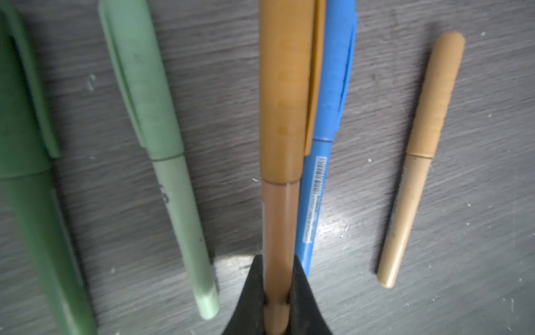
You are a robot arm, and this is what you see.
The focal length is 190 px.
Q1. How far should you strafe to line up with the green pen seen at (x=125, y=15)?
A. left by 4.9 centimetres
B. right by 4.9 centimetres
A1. A.

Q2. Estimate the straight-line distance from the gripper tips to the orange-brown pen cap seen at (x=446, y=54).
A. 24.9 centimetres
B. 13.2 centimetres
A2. B.

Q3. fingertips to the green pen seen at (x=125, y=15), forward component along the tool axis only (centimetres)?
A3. 1.5 centimetres.

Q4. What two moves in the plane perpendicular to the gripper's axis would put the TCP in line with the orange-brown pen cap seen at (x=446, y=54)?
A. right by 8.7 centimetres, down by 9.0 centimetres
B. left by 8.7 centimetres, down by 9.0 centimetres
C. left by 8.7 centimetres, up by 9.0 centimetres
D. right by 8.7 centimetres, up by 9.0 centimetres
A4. D.

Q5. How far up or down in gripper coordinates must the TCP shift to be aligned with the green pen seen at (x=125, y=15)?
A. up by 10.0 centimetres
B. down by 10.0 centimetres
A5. A.

